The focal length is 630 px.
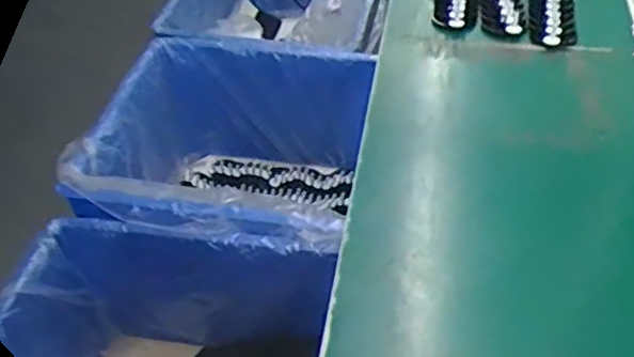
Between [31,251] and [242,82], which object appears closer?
[31,251]

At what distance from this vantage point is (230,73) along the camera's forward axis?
1.109 metres

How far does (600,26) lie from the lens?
85.3 cm

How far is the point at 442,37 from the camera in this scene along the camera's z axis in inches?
33.48

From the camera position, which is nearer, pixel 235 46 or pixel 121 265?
pixel 121 265

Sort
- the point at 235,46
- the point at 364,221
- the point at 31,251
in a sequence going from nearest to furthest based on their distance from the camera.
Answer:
the point at 364,221
the point at 31,251
the point at 235,46

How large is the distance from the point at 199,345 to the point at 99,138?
14.23 inches

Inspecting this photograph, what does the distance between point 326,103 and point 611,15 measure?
1.689ft

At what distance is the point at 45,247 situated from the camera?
838mm

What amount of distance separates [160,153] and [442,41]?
574 mm

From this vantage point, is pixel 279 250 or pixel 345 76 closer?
pixel 279 250

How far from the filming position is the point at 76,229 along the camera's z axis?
2.851 feet

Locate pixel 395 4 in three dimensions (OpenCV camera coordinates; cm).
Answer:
(10.8, -23.8, 87.1)

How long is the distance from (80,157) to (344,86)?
0.481m

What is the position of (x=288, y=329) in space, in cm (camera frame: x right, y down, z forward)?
(-4.3, 22.9, 96.1)

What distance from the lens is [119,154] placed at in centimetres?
98.8

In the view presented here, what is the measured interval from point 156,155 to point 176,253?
33.9 cm

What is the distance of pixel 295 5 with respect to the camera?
58.78 inches

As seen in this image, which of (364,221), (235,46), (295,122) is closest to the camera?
(364,221)

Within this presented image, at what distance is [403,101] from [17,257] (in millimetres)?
515

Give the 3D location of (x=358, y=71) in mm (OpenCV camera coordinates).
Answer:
(73, -191, 1132)

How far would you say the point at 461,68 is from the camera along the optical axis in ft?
2.706

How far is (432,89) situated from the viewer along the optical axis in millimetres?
803
